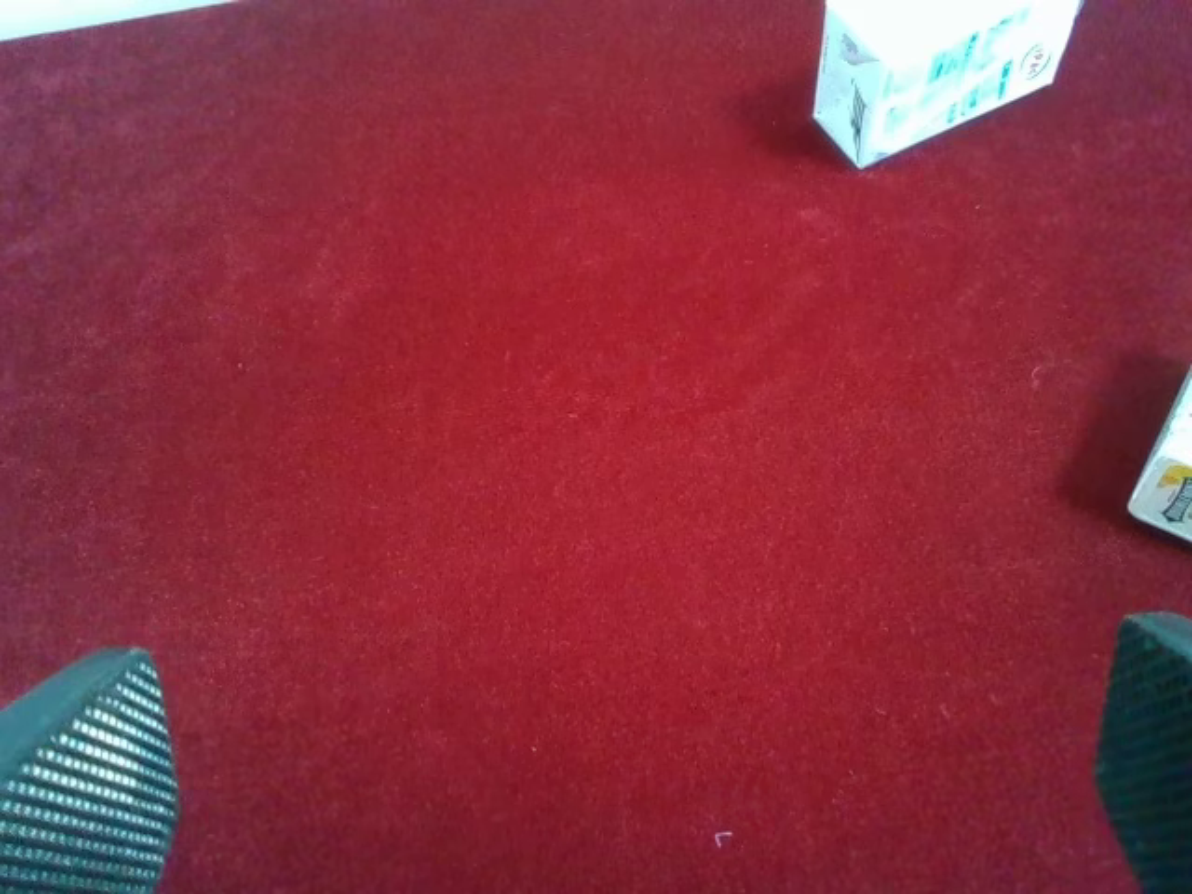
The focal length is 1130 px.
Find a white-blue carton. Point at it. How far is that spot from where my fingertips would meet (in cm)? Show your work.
Where the fingertips would meet: at (636, 714), depth: about 12.0 cm
White-blue carton: at (941, 67), depth: about 48.6 cm
Forward = object depth - fingertip depth = 48.6 - 12.0 = 36.6 cm
Right of the fingertips: about 14.0 cm
Down from the fingertips: about -19.0 cm
Total distance = sqrt(forward^2 + right^2 + down^2) = sqrt(36.6^2 + 14.0^2 + (-19.0)^2) = 43.5 cm
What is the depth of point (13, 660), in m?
0.403
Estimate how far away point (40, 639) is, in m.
0.406
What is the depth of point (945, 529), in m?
0.409
